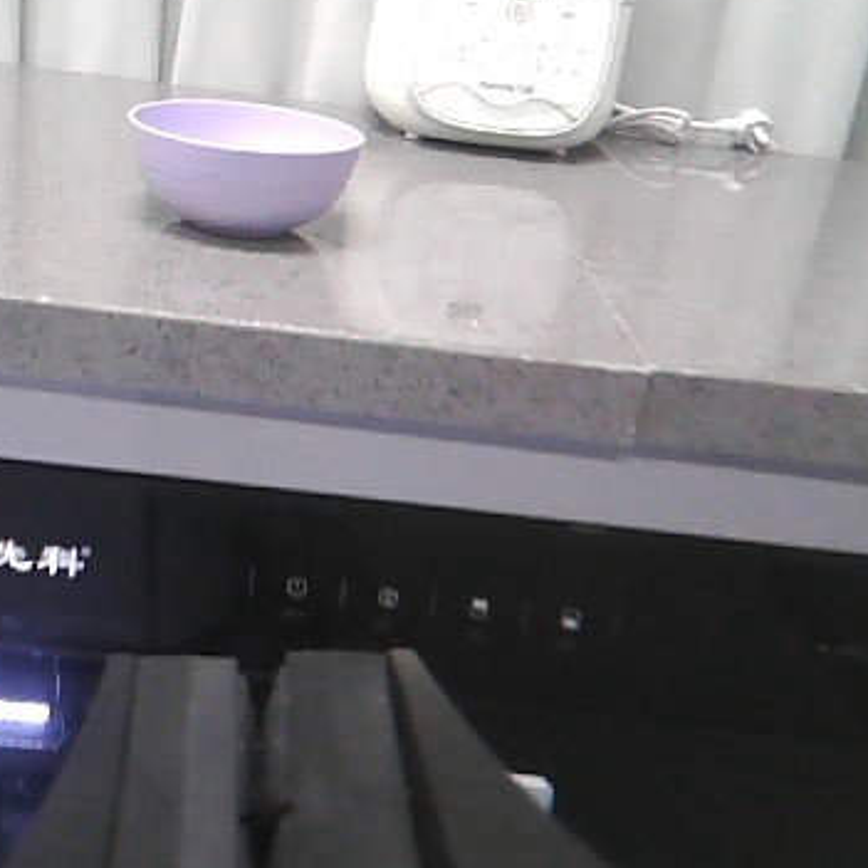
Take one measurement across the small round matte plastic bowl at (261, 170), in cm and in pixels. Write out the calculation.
Real size ≈ 11.4 cm
Opposite edges: (140, 159), (347, 178)
Apparent size = sqrt((347 - 140)^2 + (178 - 159)^2) = 208 px
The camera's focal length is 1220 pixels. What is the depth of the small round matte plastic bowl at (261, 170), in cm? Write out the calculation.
Depth = focal length * real size / apparent size = 1220 * 11.4 / 208 = 66.9 cm
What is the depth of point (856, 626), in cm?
63.1
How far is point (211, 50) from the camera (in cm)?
114.2
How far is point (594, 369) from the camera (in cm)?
56.6
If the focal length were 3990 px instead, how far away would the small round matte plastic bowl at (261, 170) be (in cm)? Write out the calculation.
Depth = focal length * real size / apparent size = 3990 * 11.4 / 208 = 218.7 cm
